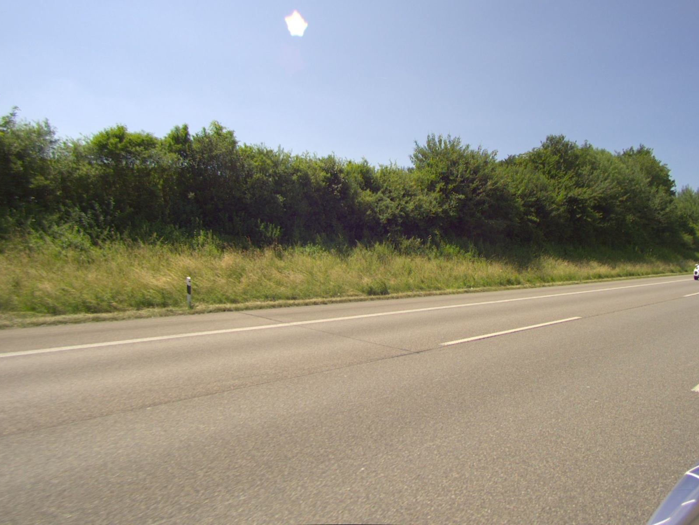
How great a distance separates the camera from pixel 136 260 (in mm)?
15424

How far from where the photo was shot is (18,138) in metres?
16.3

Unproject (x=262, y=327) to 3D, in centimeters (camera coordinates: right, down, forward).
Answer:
(-189, 137, 947)

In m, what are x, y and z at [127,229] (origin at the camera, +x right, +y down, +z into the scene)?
(-8.66, -1.22, 16.97)

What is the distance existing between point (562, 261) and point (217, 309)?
3228 centimetres

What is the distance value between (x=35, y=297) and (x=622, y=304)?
18.2 m

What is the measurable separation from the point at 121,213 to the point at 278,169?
8163 millimetres

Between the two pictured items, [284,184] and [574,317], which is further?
[284,184]

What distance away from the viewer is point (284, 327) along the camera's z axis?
9566 millimetres

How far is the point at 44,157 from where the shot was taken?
56.8 feet

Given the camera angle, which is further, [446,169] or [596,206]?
[596,206]

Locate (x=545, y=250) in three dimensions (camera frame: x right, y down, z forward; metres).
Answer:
(17.73, -1.00, 39.15)

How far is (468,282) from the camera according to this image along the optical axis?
24.5 meters

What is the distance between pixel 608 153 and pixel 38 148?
206 feet

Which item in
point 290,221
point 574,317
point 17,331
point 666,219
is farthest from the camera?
point 666,219

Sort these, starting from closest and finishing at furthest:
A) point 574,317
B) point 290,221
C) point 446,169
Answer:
point 574,317 < point 290,221 < point 446,169

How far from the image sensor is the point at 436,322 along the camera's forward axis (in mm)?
10393

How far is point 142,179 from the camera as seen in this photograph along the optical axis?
1917 cm

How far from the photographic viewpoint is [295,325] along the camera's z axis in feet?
32.2

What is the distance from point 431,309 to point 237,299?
685 cm

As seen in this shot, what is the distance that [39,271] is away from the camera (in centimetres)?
1228

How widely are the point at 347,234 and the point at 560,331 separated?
16761mm

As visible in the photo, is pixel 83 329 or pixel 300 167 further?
pixel 300 167
